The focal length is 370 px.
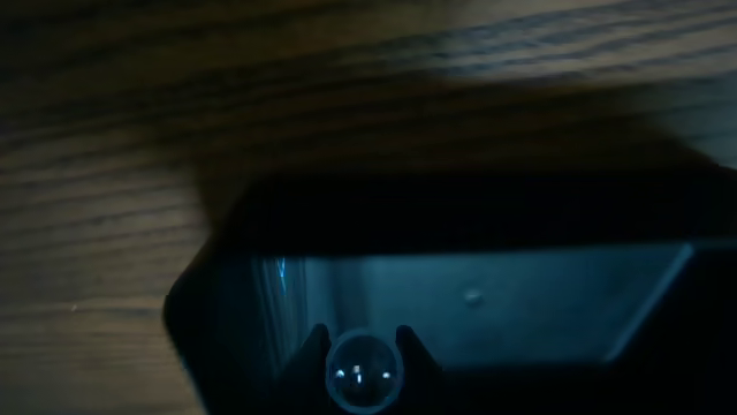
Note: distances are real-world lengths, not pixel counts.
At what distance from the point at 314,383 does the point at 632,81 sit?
115 millimetres

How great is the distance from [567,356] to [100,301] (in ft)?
0.66

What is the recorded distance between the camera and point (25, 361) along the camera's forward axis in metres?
0.15

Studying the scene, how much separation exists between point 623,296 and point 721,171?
0.192 feet

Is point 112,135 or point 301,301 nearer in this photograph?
point 112,135

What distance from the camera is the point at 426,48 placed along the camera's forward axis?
0.10 m

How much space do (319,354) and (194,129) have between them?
0.07 metres

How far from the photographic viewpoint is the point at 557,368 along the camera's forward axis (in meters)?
0.18

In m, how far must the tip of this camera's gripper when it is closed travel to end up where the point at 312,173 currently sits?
0.05

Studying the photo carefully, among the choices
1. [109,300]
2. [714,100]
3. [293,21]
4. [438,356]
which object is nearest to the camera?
[293,21]

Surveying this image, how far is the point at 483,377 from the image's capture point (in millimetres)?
181

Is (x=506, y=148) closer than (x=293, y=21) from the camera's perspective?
No

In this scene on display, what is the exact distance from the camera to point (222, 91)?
0.10m

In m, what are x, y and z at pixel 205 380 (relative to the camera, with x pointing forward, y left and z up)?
(0.094, 0.039, -0.044)

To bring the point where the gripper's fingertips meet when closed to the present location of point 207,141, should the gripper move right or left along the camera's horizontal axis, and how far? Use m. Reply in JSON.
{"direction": "left", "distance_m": 0.043}

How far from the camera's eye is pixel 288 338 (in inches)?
5.63

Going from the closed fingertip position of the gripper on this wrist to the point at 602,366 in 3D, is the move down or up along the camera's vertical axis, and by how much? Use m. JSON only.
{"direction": "down", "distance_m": 0.042}

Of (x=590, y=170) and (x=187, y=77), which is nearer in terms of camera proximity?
(x=187, y=77)

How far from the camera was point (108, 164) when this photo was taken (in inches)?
4.18

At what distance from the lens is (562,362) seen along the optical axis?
0.586 ft

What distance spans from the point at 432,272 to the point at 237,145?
0.08 meters

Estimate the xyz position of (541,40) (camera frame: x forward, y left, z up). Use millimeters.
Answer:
(97, -47, 44)

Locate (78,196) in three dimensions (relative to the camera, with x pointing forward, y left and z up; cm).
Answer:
(11.1, 8.5, 0.4)

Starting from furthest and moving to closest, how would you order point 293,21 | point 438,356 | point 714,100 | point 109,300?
point 438,356 → point 109,300 → point 714,100 → point 293,21

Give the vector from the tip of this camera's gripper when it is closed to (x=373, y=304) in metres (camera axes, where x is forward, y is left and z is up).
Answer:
(0.048, -0.005, -0.001)

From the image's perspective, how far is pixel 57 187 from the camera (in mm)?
109

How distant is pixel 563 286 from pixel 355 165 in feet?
0.33
